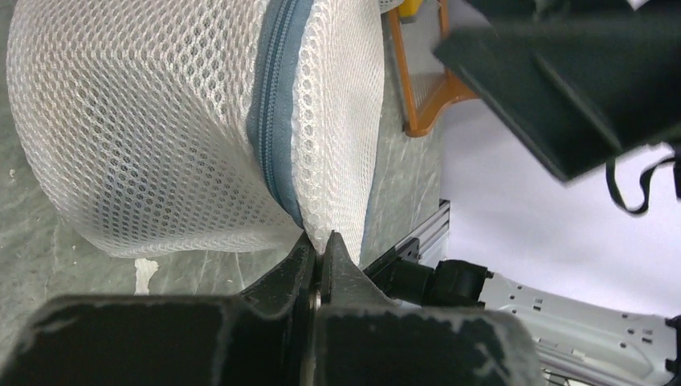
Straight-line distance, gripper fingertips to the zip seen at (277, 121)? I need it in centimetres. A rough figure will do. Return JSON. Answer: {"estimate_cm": 6}
